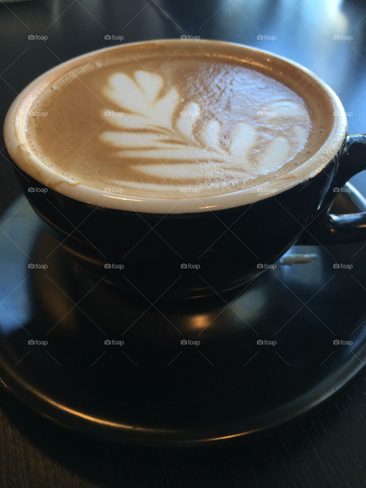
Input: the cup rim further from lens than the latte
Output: Nope
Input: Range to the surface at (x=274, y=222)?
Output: 183 millimeters
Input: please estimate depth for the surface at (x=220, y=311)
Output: 209 millimeters
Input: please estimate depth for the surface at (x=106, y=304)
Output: 212 millimeters
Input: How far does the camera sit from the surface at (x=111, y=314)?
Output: 209 millimeters
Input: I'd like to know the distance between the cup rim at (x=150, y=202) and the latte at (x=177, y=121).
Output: 58 millimeters
